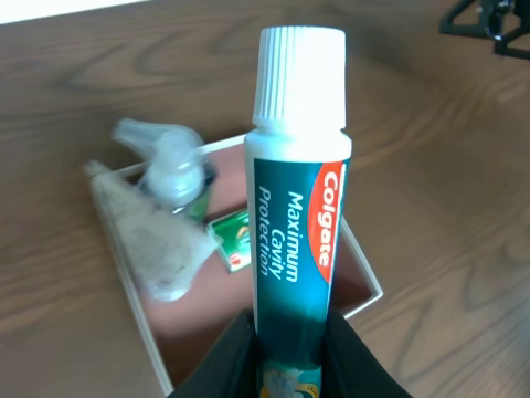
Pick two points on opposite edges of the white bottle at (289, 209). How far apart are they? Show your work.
True size ≈ 1.8 cm
Edges: (250, 212), (340, 207)
Size in the image = √((340 − 250)² + (212 − 207)²) = 90 px
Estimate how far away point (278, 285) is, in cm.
7.4
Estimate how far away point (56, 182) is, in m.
0.371
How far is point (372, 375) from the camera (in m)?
0.060
